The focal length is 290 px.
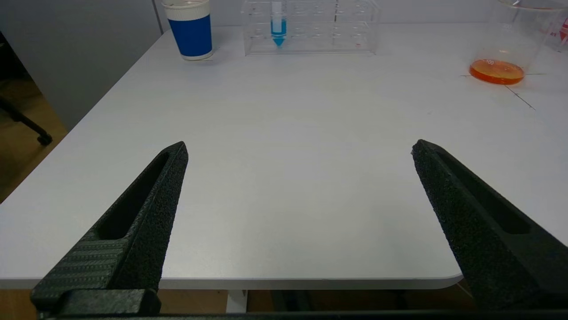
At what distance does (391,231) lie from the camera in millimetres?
235

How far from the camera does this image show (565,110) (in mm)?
354

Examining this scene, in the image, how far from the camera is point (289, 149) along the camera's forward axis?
1.045 feet

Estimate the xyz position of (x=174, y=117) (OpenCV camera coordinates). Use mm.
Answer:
(-140, -53, 374)

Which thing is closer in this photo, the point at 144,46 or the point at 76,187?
the point at 76,187

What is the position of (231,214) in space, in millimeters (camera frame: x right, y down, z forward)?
(-44, 50, 253)

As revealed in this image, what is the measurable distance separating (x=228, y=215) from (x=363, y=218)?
0.117 m

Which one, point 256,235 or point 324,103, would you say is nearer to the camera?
point 256,235

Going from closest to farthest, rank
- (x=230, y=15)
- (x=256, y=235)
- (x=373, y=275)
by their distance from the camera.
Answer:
(x=373, y=275) < (x=256, y=235) < (x=230, y=15)

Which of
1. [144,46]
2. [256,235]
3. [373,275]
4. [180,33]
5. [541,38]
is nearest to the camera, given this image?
[373,275]

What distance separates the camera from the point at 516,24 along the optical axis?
36.5cm

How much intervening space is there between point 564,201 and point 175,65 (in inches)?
21.13

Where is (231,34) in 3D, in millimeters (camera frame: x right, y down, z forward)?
(-105, -264, 609)

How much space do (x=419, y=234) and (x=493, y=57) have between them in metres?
0.332

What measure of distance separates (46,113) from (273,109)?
7.584 feet

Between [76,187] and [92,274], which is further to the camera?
[76,187]

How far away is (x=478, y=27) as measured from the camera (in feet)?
1.958

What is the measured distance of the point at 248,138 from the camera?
1.099 ft

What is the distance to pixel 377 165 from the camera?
0.964 feet

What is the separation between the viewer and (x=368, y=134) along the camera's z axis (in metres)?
0.335

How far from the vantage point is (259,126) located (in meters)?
0.353

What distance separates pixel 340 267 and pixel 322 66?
0.351 meters

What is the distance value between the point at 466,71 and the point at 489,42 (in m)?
0.051
